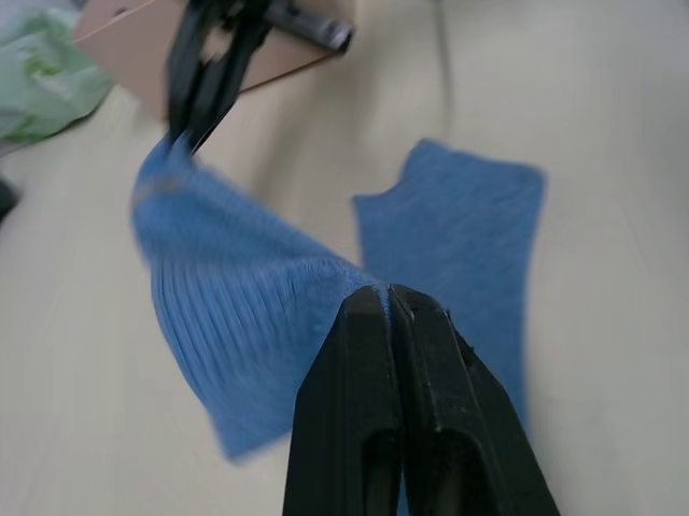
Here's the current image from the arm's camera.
* **the spot at (191, 22) distance from the spot at (493, 292) (inches):** 7.1
* **the spot at (459, 39) camera range (inches):** 11.5
* **closer one (the spot at (574, 430), the spot at (537, 271)):** spot at (574, 430)
* **closer to camera (the spot at (191, 22) vs the spot at (383, 152)):** spot at (191, 22)
* **viewer distance to the spot at (459, 266) (inches):** 7.7
* **the spot at (493, 292) z-depth (inches):** 7.2
* **Euclidean the spot at (459, 266)–the spot at (459, 39) (inches):** 7.3
